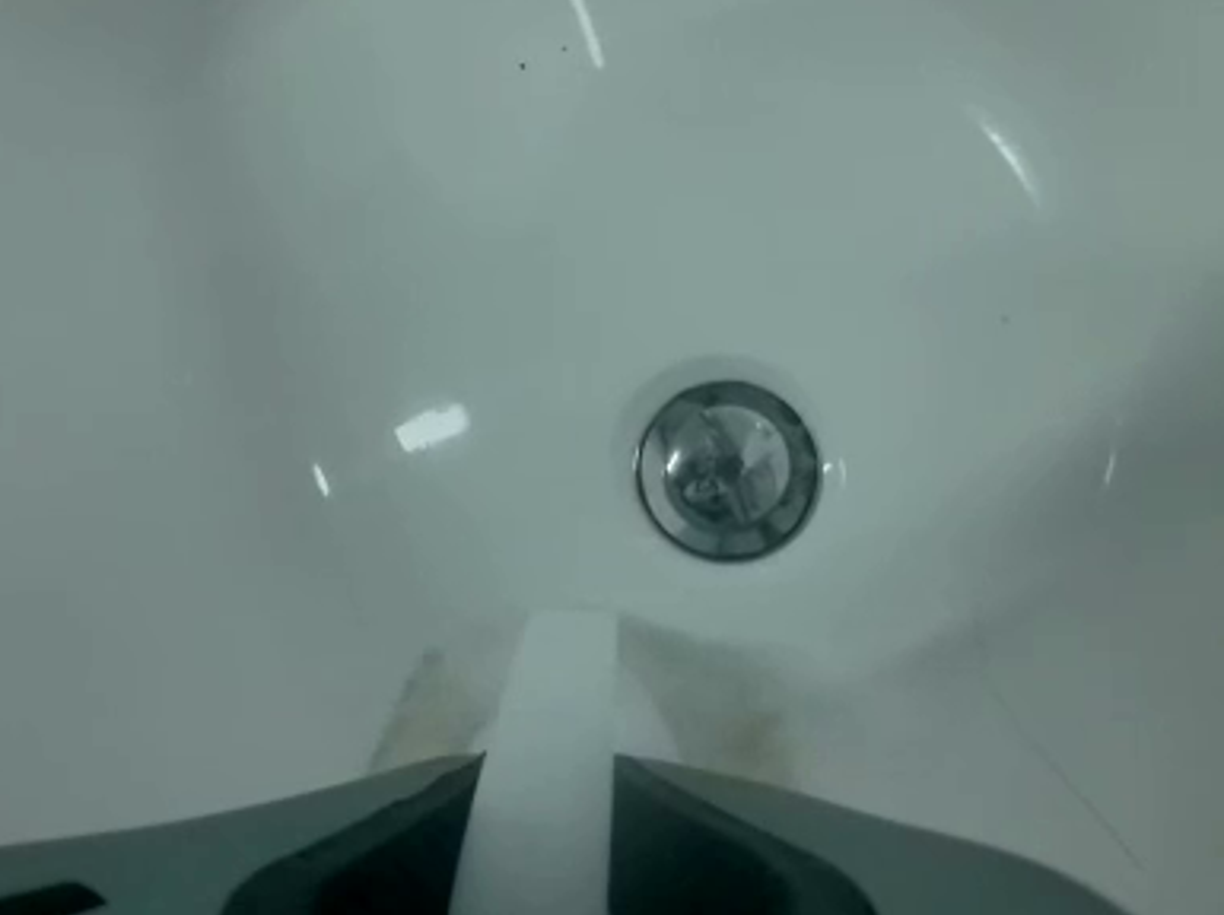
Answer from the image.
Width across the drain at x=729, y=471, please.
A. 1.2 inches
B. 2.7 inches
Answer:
B. 2.7 inches
